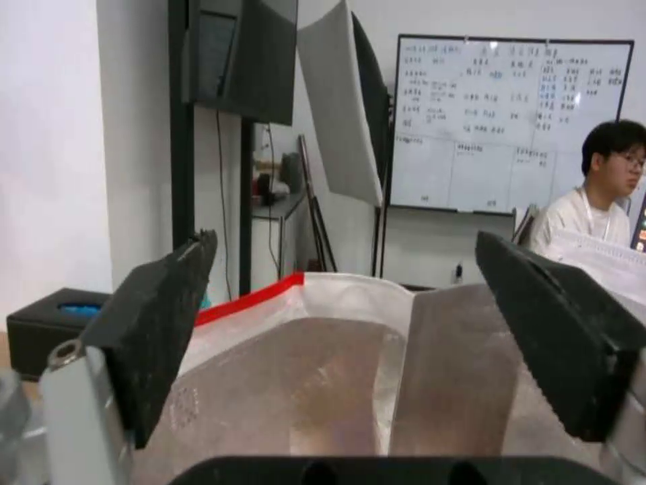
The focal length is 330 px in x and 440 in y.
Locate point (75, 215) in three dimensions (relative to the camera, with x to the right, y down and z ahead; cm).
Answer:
(-52.3, -4.4, 68.4)

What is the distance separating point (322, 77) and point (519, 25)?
5.858ft

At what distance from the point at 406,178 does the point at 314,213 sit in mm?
743

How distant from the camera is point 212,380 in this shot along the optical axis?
0.773 feet

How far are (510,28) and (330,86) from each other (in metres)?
1.741

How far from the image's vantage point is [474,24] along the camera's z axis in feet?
8.065

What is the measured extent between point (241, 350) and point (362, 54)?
1.468 meters

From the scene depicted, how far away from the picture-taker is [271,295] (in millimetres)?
277

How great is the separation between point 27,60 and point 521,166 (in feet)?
9.057

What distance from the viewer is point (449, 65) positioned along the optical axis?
2367mm

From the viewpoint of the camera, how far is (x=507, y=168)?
2.469 meters

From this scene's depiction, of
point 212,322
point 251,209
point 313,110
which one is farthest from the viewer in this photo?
point 313,110

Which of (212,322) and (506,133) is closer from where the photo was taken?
(212,322)

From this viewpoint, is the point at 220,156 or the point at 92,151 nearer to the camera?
the point at 92,151

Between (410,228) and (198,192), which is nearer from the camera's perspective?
(198,192)

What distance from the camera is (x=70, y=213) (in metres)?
0.684

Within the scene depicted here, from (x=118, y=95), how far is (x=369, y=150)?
3.373ft

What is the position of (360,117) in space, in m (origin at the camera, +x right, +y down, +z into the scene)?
(0.158, -0.412, 1.436)

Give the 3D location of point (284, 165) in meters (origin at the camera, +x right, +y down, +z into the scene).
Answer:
(-0.292, -0.434, 2.448)

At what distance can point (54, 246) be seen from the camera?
696 millimetres

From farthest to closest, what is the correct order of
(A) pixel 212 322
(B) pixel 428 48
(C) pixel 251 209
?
(B) pixel 428 48 → (C) pixel 251 209 → (A) pixel 212 322

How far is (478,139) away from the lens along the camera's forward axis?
2441mm

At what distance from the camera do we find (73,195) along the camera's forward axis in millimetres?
678
